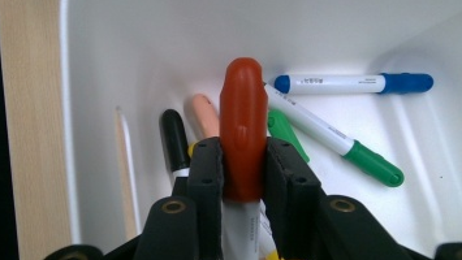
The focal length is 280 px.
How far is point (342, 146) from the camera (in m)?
0.216
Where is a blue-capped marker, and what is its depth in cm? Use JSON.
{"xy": [388, 83], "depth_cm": 22.6}
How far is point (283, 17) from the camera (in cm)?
15.8
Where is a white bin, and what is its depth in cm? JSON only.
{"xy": [154, 38], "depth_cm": 14.7}
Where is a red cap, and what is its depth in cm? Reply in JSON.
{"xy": [244, 99], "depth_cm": 9.2}
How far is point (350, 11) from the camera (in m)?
0.164
